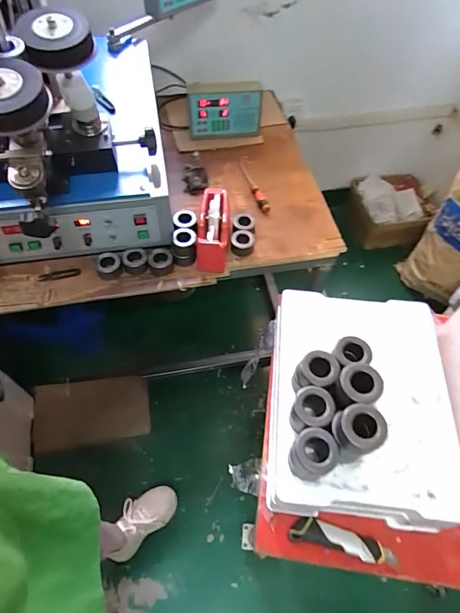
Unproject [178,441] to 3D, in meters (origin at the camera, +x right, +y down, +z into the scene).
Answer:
(-0.181, 0.472, 1.375)

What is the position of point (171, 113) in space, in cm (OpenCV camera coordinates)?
(-21.1, -68.6, 138.1)

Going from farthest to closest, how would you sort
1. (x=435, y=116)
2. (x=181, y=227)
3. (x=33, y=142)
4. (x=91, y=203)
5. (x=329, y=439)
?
(x=435, y=116) > (x=181, y=227) > (x=91, y=203) > (x=33, y=142) > (x=329, y=439)

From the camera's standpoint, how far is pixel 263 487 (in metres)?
0.673

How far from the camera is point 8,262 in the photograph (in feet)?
3.109

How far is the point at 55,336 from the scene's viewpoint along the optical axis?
1.435 m

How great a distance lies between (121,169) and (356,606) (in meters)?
1.329

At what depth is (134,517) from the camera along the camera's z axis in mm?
1093

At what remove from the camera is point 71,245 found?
0.923m

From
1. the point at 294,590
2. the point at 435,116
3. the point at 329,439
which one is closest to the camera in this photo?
the point at 329,439

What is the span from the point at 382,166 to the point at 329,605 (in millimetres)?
1710

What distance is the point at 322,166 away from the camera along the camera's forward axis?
182.1cm

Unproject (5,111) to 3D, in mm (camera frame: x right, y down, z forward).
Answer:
(-370, -322, 642)

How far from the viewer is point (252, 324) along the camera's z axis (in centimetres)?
153.3

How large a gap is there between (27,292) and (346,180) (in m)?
1.514

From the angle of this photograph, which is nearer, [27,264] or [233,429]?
[27,264]

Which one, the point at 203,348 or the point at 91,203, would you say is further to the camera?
the point at 203,348

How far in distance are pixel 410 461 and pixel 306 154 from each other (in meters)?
1.471

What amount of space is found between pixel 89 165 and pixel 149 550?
3.623ft

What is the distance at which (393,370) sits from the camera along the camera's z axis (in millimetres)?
694

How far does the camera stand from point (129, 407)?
1416 mm

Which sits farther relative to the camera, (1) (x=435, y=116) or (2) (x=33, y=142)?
(1) (x=435, y=116)

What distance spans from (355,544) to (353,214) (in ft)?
4.987
